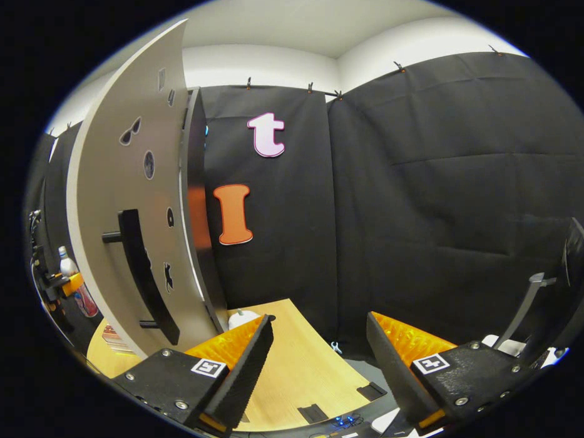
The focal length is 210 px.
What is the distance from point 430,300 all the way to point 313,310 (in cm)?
72.0

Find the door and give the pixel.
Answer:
[121, 202]

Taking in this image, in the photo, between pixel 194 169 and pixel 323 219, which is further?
pixel 323 219

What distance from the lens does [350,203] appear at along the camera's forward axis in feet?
3.444

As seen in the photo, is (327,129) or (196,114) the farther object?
(327,129)

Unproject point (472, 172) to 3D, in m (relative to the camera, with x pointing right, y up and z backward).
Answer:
(0.579, 0.185, -0.434)

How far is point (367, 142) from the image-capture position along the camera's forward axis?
892mm

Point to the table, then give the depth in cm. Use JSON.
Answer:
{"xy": [290, 371], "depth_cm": 47.2}

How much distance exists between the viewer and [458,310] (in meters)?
0.462

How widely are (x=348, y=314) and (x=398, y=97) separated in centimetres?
138.7

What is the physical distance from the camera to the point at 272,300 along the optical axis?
1013 mm

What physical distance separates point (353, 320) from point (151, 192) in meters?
1.235

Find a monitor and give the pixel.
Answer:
(572, 278)

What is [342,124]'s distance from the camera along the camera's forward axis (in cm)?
105.6

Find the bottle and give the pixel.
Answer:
[67,265]

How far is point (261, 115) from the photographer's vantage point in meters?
0.969

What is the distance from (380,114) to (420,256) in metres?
0.767

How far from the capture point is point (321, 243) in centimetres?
112.1

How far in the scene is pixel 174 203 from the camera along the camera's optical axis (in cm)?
37.2

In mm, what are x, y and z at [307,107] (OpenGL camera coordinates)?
(71, 804, -1083)
